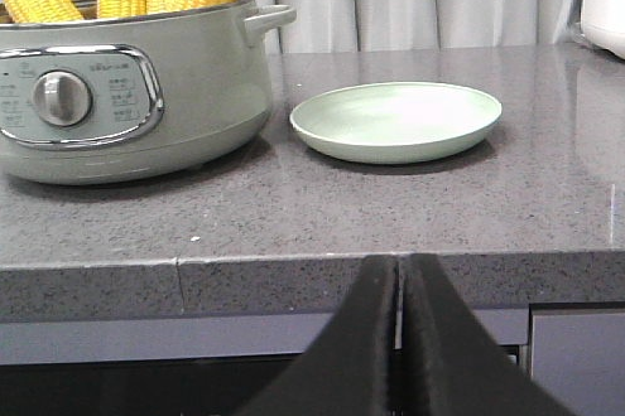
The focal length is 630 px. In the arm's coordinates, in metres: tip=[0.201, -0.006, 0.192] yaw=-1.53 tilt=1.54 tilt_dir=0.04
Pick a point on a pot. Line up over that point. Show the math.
Pot: at (148, 95)
Going straight down, the gripper lands: below the picture
Error right in the picture ≈ -0.188 m
Error up in the picture ≈ 0.340 m
Picture right, in the arm's axes = (cos(yaw), sin(yaw)) = (cos(-1.53), sin(-1.53)) = (0.041, -0.999)
Picture up, in the arm's axes = (-sin(yaw), cos(yaw)) = (0.999, 0.041)
Move = error right × picture right + error up × picture up = -0.188 × (0.041, -0.999) + 0.340 × (0.999, 0.041) = (0.332, 0.202) m
Target = tip + move = (0.201, -0.006) + (0.332, 0.202) = (0.533, 0.196) m
Distance to move = √(0.332² + 0.202²) = 0.389 m
Lined up before the move (within 0.02 m)? 0.389 ≥ 0.02, so no
